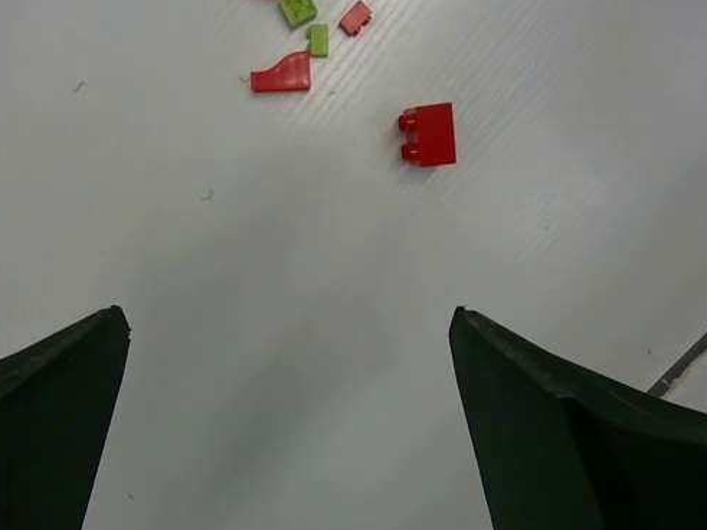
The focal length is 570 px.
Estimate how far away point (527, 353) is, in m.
0.107
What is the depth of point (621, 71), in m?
0.318
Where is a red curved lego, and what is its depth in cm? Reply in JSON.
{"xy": [288, 77], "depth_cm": 30.5}
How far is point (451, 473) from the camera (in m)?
0.365
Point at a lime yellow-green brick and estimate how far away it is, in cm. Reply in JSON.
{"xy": [295, 5], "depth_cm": 29.8}
